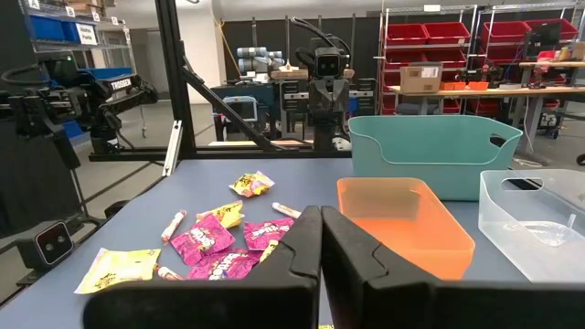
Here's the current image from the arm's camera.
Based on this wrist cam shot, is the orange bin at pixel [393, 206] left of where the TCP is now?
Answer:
No.
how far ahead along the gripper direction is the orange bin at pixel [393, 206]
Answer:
~12.1 inches.
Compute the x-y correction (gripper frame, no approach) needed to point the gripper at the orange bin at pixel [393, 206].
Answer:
Right: 5.5 inches; down: 6.3 inches.
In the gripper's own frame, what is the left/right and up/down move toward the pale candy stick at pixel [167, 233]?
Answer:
Left: 7.7 inches; down: 7.3 inches.
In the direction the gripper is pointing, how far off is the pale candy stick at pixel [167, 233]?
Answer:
~10.6 inches.
